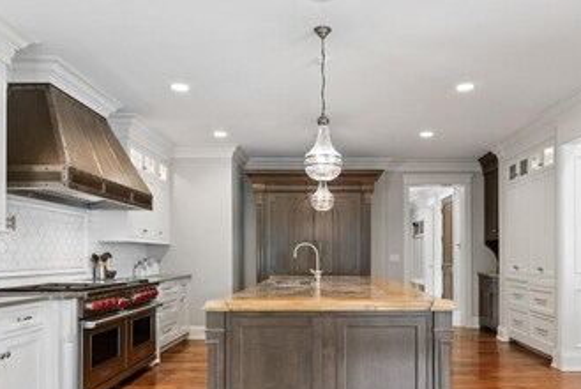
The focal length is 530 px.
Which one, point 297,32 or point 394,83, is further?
point 394,83

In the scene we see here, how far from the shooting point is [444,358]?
2742 mm

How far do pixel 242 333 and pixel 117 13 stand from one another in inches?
82.7

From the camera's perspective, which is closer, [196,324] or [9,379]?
[9,379]

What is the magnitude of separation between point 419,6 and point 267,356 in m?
2.22

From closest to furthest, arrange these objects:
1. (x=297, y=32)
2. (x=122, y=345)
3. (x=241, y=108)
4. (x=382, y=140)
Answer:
(x=297, y=32), (x=122, y=345), (x=241, y=108), (x=382, y=140)

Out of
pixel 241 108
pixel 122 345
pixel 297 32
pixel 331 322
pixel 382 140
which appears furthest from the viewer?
pixel 382 140

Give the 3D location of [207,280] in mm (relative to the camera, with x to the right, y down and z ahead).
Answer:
(-1114, 1181, 7187)

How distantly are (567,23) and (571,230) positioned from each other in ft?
8.01

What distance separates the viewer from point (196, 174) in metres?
7.37

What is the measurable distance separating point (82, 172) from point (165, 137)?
2886 mm

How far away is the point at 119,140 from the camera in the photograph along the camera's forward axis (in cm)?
573

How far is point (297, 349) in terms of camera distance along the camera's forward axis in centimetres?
282

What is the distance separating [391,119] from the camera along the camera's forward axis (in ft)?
19.4

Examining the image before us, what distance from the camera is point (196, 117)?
5.91 m

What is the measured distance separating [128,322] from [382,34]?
3101 mm

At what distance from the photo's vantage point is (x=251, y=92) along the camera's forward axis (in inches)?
197

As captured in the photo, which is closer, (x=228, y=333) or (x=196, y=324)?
(x=228, y=333)

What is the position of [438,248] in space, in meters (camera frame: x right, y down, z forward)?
(3.06, 1.13, 10.71)

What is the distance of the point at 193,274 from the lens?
7178 mm

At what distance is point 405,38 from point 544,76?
1548 millimetres

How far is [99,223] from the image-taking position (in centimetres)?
547

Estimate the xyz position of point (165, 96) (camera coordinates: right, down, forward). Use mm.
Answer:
(-1160, -893, 5163)
